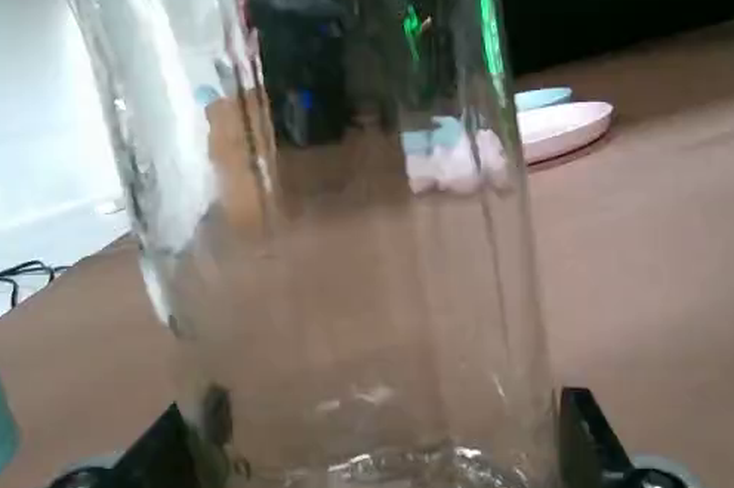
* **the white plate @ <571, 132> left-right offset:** Right 13.2 centimetres
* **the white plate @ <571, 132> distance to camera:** 50.6 centimetres
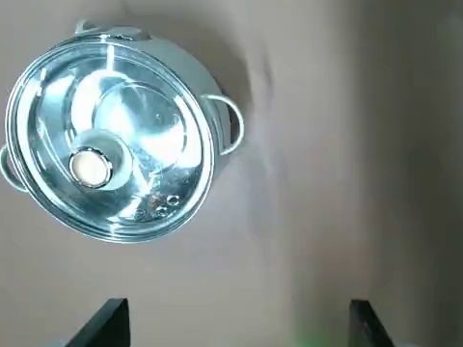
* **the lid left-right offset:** Left 15.5 centimetres
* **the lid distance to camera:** 39.4 centimetres
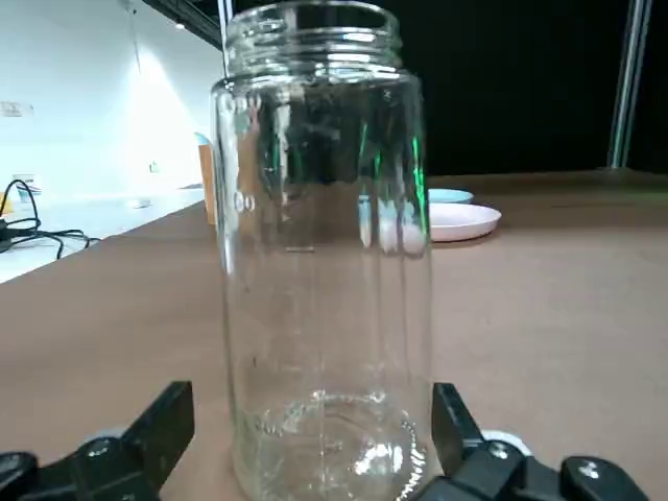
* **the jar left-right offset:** Right 0.5 centimetres
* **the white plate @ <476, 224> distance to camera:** 49.9 centimetres
